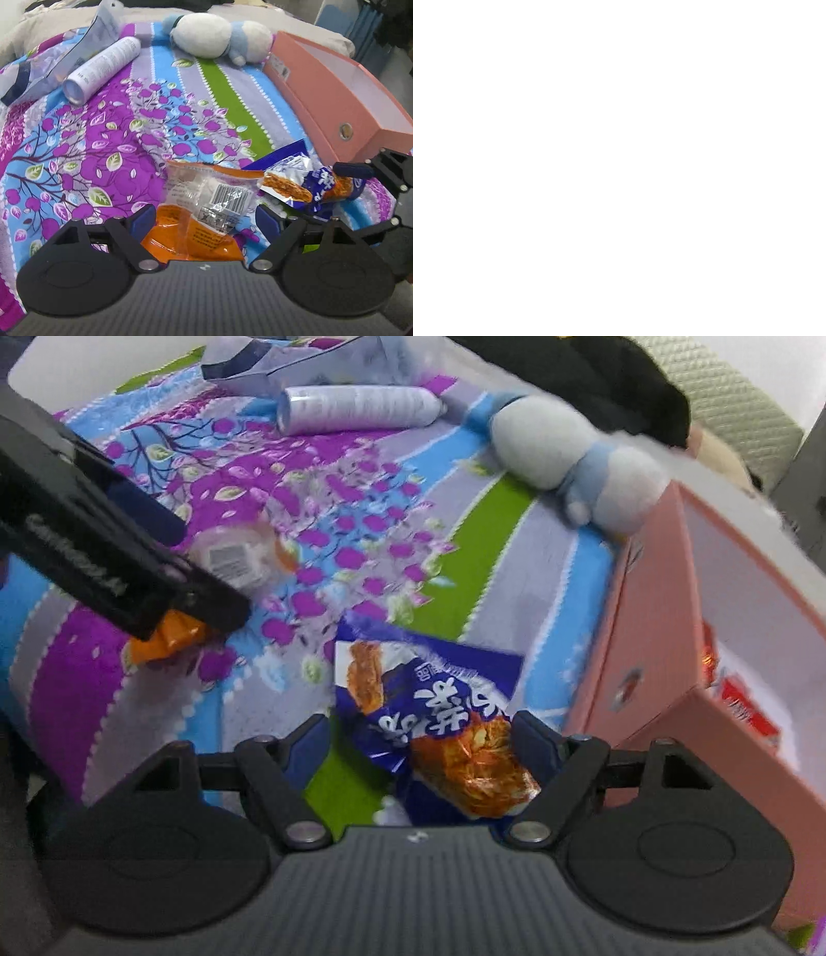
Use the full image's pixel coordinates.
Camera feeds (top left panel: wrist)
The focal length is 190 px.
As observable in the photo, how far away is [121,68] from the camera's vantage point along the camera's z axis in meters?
0.33

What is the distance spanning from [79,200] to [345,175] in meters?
0.30

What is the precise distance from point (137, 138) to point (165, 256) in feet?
0.45

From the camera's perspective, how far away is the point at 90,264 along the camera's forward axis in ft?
0.17

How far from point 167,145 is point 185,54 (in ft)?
0.88

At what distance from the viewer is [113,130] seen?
22.9 centimetres

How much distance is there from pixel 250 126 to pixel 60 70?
32.6cm

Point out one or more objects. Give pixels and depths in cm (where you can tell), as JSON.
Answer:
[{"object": "orange-and-clear snack packet", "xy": [206, 206]}, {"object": "plush toy", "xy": [211, 36], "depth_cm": 33.3}, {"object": "white tube", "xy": [103, 69], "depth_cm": 26.4}, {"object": "flowered bedspread", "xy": [90, 144], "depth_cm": 19.9}]

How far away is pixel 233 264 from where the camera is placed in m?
0.06

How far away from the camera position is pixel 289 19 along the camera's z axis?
728 mm

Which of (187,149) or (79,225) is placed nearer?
(79,225)

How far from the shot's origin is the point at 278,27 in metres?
0.55

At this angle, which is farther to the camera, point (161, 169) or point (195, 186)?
point (161, 169)

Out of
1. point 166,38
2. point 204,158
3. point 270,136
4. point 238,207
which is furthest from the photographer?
point 166,38

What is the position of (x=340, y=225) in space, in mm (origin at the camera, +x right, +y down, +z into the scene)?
(71, 33, 80)

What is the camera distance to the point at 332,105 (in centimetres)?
23.1

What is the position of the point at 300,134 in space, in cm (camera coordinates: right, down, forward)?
(15.5, -4.6, 29.0)

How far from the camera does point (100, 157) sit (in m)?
0.19
